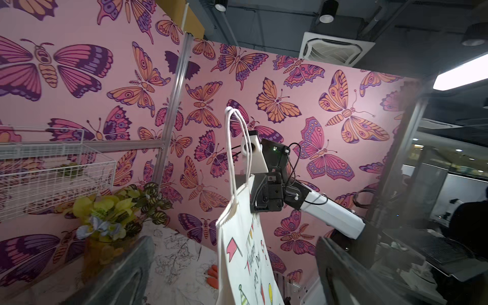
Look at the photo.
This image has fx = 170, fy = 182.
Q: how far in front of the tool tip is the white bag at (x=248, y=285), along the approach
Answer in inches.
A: 1.2 in
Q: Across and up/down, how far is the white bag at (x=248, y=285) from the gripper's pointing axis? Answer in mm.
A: right: 12 mm, down: 100 mm
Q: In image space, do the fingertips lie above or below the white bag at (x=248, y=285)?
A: above
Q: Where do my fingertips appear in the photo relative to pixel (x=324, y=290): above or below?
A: above
